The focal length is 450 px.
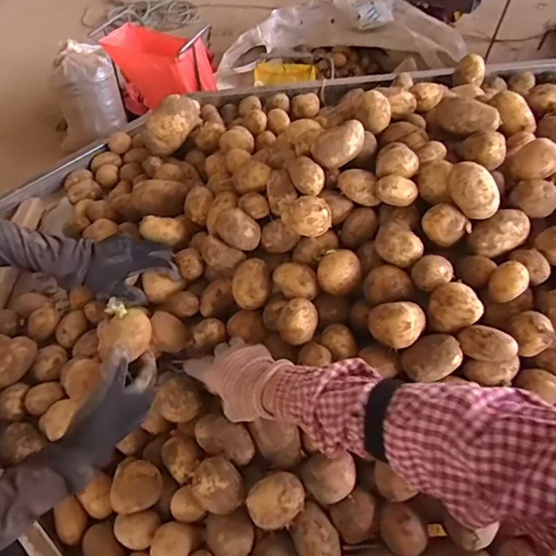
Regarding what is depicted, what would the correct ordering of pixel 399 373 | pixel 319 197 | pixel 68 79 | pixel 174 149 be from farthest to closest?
1. pixel 68 79
2. pixel 174 149
3. pixel 319 197
4. pixel 399 373

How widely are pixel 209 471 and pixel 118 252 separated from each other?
0.33 metres

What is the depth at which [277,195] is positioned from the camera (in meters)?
0.67

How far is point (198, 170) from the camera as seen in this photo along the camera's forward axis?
913 millimetres

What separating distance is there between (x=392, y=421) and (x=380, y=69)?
1.86 metres

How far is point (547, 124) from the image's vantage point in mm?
653

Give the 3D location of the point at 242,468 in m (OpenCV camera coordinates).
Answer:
(-0.043, 0.231, 0.561)

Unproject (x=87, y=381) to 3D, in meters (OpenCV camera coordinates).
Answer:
(-0.197, 0.107, 0.467)

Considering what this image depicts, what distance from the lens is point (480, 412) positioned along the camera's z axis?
1.163 ft

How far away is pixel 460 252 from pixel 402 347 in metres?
0.15

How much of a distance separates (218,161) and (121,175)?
0.26m

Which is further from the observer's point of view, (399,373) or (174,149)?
(174,149)

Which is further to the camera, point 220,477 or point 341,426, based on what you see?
point 220,477

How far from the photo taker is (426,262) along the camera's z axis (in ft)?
1.80

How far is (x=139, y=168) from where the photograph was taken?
949 millimetres

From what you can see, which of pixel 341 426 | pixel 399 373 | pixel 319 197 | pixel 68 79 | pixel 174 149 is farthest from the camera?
pixel 68 79

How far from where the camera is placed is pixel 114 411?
0.47 m

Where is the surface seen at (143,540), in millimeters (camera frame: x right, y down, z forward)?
(-155, 301, 531)

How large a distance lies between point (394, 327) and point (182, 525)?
1.096 ft

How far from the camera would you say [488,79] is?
915 mm

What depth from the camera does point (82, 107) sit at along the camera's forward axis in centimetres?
202.2

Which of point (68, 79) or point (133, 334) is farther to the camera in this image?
point (68, 79)

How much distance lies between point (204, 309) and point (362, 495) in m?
0.32
